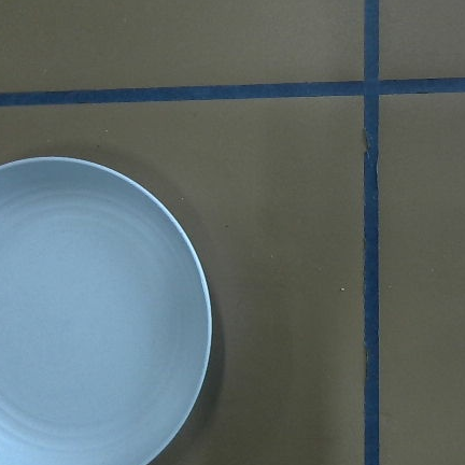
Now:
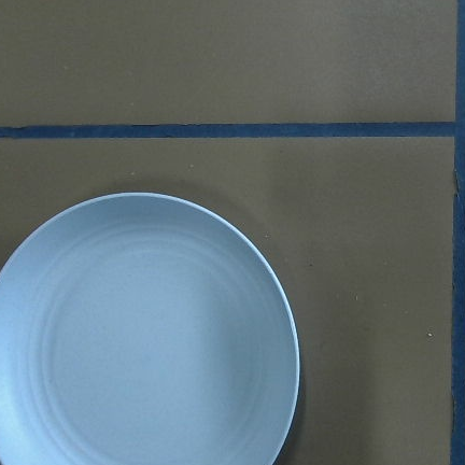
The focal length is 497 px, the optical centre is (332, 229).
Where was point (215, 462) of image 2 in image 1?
[138, 419]
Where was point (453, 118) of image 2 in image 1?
[362, 77]
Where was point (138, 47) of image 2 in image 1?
[49, 13]
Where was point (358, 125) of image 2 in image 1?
[270, 86]
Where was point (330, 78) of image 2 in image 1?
[241, 39]
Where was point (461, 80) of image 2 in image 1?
[368, 38]
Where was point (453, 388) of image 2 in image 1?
[366, 339]
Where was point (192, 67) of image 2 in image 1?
[103, 31]
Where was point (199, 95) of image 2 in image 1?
[112, 59]
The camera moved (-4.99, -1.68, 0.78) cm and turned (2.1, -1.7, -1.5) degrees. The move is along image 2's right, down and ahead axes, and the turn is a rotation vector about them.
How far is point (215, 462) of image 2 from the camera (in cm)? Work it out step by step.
In image 1: (138, 419)
Lens distortion: small
With the camera's turn undone = (138, 419) rotated by (-2.1, 1.7, 1.5) degrees = (147, 433)
Parallax in x = 147 − 215 = -68 px
Pixels from centre = 147 − 332 = -185 px
Depth = (focal length × move right − pixels from centre × move ahead) / parallax = (497 × (-4.99) − (-185) × 0.78) / (-68) = (-2480.03 − (-144.3)) / (-68) = -2335.73 / (-68) = 34.3 cm
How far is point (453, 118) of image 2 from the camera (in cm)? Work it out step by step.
In image 1: (362, 77)
Lens distortion: small
With the camera's turn undone = (362, 77) rotated by (-2.1, 1.7, 1.5) degrees = (380, 97)
Parallax in x = 380 − 453 = -73 px
Pixels from centre = 380 − 332 = 48 px
Depth = (focal length × move right − pixels from centre × move ahead) / parallax = (497 × (-4.99) − 48 × 0.78) / (-73) = (-2480.03 − 37.44) / (-73) = -2517.47 / (-73) = 34.5 cm
